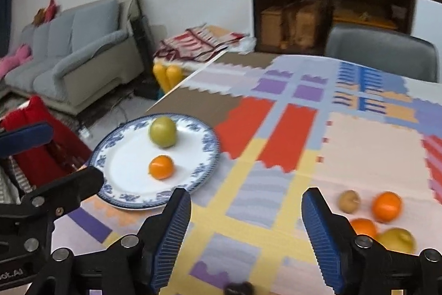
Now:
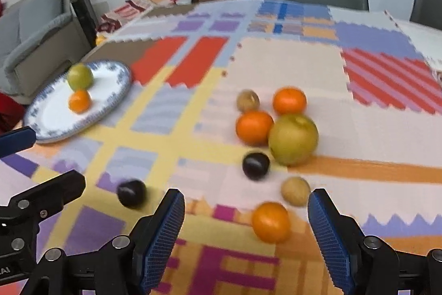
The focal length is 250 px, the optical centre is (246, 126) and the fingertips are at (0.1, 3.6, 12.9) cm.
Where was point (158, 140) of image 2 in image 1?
[259, 232]
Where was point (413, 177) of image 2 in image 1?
out of view
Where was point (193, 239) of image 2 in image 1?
out of view
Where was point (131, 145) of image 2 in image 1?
[229, 233]
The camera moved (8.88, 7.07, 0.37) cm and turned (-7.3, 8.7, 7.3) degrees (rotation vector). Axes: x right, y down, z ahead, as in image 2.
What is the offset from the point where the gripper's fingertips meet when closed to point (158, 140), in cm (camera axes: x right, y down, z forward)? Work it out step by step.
Match in image 1: (259, 232)
Lens distortion: too large to triangulate
Depth ≈ 27.8 cm
Right of the camera ≈ -10.3 cm
Down from the camera ≈ 1.6 cm
Offset = (right, down, depth) - fingertips = (-10.3, 1.6, 27.8) - (0.1, 3.6, 12.9) = (-10.4, -2.0, 14.9) cm
Between the fingers? no
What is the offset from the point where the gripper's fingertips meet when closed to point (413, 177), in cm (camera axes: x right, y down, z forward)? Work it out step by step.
Match in image 1: out of view, so can't triangulate
Depth ≈ 22.3 cm
Right of the camera ≈ 18.1 cm
Down from the camera ≈ 5.5 cm
Offset = (right, down, depth) - fingertips = (18.1, 5.5, 22.3) - (0.1, 3.6, 12.9) = (18.0, 1.9, 9.4) cm
Between the fingers? no
